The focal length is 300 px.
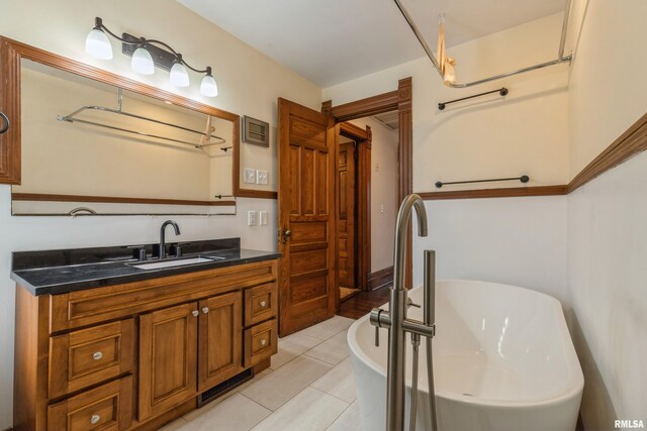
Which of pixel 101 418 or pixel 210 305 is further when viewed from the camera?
pixel 210 305

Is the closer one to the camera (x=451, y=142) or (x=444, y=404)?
(x=444, y=404)

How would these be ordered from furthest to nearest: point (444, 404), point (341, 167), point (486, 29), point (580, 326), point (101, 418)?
point (341, 167) > point (486, 29) > point (580, 326) > point (101, 418) > point (444, 404)

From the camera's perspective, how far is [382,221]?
4.75 metres

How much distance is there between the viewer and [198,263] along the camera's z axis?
5.38ft

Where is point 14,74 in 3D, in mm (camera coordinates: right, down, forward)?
(-1446, -663, 1399)

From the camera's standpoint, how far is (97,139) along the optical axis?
169cm

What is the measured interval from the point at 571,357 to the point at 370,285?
3.29m

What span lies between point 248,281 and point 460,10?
2.36 m

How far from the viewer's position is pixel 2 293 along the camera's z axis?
1.37 meters

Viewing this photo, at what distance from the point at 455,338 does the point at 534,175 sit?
1.32m

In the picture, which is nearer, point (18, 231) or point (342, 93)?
point (18, 231)

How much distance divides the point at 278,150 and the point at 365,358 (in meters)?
2.03

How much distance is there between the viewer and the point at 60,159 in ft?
5.11

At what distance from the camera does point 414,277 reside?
104 inches

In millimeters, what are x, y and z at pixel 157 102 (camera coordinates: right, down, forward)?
(-1087, -740, 1954)

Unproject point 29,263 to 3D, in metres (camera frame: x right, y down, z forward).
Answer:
(-1.39, 0.23, 1.42)

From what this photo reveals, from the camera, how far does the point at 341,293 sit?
4113mm

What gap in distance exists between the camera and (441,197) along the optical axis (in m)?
2.58

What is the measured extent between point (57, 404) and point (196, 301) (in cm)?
63

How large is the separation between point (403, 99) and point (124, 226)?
8.01 ft

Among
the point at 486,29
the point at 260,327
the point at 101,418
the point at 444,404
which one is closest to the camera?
the point at 444,404

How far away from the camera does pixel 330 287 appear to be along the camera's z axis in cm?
316
